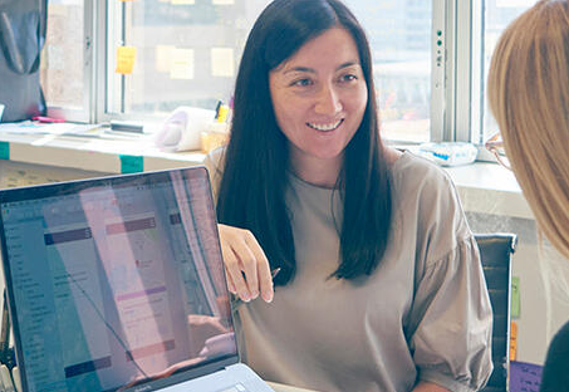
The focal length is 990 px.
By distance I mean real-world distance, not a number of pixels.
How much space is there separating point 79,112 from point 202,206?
263cm

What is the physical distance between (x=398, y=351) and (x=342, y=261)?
0.19 meters

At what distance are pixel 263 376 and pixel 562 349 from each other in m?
1.04

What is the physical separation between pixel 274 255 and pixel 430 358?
1.08 feet

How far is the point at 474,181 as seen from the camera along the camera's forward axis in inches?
96.3

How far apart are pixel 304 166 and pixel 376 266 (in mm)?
261

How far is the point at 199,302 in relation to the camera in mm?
1235

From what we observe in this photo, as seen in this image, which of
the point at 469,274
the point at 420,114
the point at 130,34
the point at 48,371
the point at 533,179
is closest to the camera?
the point at 533,179

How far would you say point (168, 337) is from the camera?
1196mm

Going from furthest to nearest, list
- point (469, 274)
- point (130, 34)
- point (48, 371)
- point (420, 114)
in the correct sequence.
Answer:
point (130, 34) → point (420, 114) → point (469, 274) → point (48, 371)

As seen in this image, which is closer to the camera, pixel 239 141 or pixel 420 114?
pixel 239 141

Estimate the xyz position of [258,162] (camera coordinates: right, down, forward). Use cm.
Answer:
(-5, -6, 184)

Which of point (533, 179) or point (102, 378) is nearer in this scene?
point (533, 179)

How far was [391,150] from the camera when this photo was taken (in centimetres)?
187

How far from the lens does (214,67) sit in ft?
10.9

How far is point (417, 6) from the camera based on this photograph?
2.83 meters

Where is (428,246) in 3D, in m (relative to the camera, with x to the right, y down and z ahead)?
(0.26, 0.09, 1.76)

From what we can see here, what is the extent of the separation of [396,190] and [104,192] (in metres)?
0.77

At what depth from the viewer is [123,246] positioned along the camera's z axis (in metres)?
1.17

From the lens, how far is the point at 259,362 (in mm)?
1741

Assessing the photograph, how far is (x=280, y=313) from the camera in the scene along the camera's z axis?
1.76 metres

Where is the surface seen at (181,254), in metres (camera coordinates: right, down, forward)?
(-0.13, 0.07, 1.22)

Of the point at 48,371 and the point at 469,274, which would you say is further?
the point at 469,274
